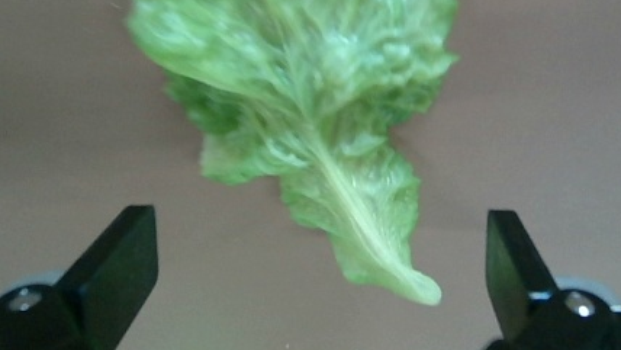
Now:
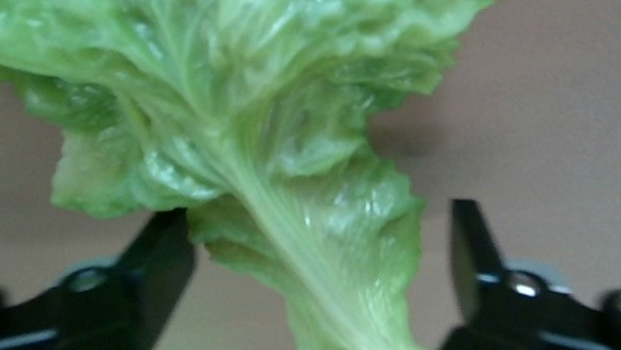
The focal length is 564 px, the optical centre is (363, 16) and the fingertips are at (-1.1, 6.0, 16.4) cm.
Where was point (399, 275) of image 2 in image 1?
[406, 226]
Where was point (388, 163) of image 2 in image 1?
[398, 156]
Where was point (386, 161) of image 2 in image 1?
[398, 155]
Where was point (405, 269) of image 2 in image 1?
[409, 223]
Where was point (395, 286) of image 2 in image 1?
[403, 233]
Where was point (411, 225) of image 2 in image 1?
[413, 194]
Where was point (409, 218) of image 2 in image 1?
[412, 189]
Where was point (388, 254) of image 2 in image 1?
[399, 211]
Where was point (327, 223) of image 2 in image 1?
[365, 188]
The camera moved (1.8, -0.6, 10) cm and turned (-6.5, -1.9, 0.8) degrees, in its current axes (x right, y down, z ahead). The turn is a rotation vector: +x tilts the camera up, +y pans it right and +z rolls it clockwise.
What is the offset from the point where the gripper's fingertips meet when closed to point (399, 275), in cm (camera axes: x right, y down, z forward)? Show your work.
Match in image 1: (406, 226)
Lens distortion: small
With the camera's turn undone = (406, 226) rotated by (6.5, 1.9, -0.8) degrees = (425, 156)
Disparity in y = 156 - 275 = -119 px
Pixels from centre = 156 - 16 = 140 px
Depth = (focal length × move down - pixels from centre × move ahead) / disparity = (564 × (-0.6) - 140 × 10) / (-119) = (-338.4 - 1400) / (-119) = -1738.4 / (-119) = 14.6 cm
Right of the camera = (x - centre x) × depth / focal length = (399 - 363) × 14.6 / 564 = 0.9 cm
Down from the camera = (y - centre y) × depth / focal length = (275 - 16) × 14.6 / 564 = 6.7 cm
Offset = (right, down, depth) - fingertips = (0.9, 6.7, 14.6) - (-1.1, 6.0, 16.4) = (2.0, 0.7, -1.8) cm
Between the fingers? maybe
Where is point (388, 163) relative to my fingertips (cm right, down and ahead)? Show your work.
Match in image 1: (398, 156)
Lens distortion: small
With the camera's turn undone = (398, 156) rotated by (6.5, 1.9, -0.8) degrees = (417, 89)
Disparity in y = 89 - 163 = -74 px
Pixels from centre = 89 - 16 = 73 px
Depth = (focal length × move down - pixels from centre × move ahead) / disparity = (564 × (-0.6) - 73 × 10) / (-74) = (-338.4 - 730) / (-74) = -1068.4 / (-74) = 14.4 cm
Right of the camera = (x - centre x) × depth / focal length = (388 - 363) × 14.4 / 564 = 0.6 cm
Down from the camera = (y - centre y) × depth / focal length = (163 - 16) × 14.4 / 564 = 3.8 cm
Offset = (right, down, depth) - fingertips = (0.6, 3.8, 14.4) - (-1.1, 6.0, 16.4) = (1.7, -2.2, -2.0) cm
Between the fingers? no
